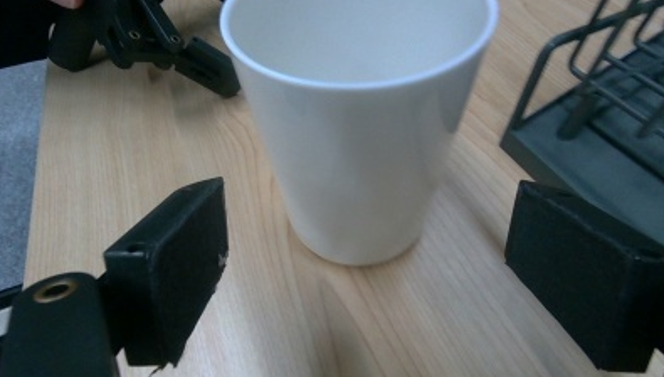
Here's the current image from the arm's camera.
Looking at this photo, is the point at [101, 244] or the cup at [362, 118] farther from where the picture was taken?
the point at [101, 244]
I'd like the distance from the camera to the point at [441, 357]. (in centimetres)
approximately 13.8 cm
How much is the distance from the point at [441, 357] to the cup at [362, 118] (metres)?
approximately 0.101 m
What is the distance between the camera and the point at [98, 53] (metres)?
approximately 0.274 m
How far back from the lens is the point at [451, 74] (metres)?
approximately 0.083 m
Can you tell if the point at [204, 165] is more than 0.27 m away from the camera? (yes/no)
no
